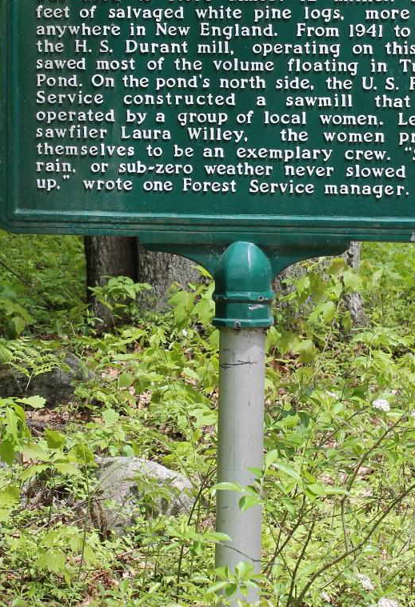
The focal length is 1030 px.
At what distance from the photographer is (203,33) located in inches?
133

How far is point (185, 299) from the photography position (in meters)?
4.58

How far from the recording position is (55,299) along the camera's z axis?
742 centimetres

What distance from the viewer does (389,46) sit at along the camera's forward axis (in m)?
3.33

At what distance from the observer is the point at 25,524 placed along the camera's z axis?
468 centimetres

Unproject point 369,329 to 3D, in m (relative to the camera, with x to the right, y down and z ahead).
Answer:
(0.94, 0.15, 5.98)

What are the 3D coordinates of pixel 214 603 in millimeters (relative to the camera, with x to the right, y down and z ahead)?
(23, 934, 3258)

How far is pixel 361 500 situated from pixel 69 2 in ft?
8.27

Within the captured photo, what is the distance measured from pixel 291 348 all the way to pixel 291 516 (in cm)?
119

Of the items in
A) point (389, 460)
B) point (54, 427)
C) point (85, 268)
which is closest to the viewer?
point (389, 460)

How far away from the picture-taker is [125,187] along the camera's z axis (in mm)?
3474

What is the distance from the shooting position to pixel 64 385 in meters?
6.09

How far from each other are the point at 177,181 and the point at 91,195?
30 centimetres

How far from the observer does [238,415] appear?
332 cm

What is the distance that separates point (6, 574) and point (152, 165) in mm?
1918

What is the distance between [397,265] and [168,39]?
405cm

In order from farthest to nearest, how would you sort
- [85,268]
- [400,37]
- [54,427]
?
[85,268], [54,427], [400,37]

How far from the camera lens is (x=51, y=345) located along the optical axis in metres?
4.95

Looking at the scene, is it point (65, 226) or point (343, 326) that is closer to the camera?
point (65, 226)

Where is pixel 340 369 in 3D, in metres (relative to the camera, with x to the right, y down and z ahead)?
(0.72, 0.36, 5.60)

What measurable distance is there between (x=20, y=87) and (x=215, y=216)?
2.62 feet

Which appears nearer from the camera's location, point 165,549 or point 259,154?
point 259,154

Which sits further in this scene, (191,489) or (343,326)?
(343,326)
